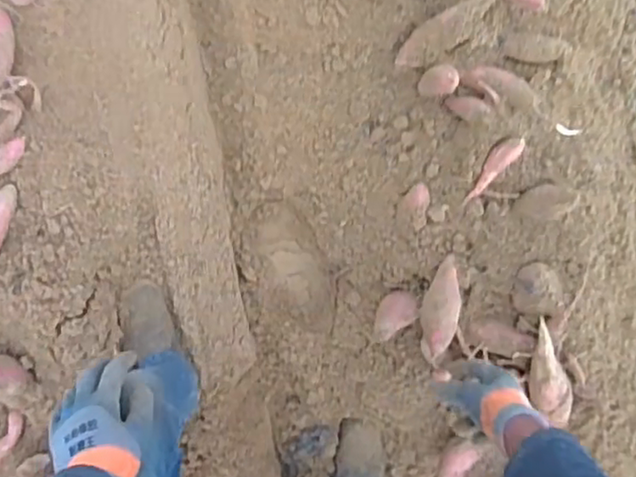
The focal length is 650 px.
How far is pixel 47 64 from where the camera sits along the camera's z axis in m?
1.13

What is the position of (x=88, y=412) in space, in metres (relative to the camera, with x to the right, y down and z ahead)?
(-0.238, 0.178, 0.675)

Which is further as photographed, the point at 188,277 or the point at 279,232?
the point at 279,232

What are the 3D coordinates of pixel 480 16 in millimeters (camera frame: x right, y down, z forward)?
(302, -418, 1197)

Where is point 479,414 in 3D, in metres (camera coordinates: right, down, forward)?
(0.186, 0.202, 0.771)

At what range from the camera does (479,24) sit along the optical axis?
3.930ft

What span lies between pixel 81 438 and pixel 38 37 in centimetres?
76.1

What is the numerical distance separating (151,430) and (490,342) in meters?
0.76

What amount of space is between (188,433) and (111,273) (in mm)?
354

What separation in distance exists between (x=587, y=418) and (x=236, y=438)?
0.69m

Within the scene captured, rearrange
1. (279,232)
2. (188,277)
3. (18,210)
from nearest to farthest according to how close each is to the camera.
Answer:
(18,210), (188,277), (279,232)

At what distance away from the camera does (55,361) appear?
1176 mm

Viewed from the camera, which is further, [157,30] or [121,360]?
[157,30]

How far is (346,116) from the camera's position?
130.6 centimetres

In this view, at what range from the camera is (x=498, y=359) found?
50.32 inches

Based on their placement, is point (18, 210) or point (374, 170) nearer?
point (18, 210)

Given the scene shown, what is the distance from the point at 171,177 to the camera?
48.52 inches

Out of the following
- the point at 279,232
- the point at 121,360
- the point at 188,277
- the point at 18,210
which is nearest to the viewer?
the point at 121,360

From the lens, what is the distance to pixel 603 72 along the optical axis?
1.30 metres

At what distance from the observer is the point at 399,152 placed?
1282 mm

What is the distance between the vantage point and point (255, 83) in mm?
1308

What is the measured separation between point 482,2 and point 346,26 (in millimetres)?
261

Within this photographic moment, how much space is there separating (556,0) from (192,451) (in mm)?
1120
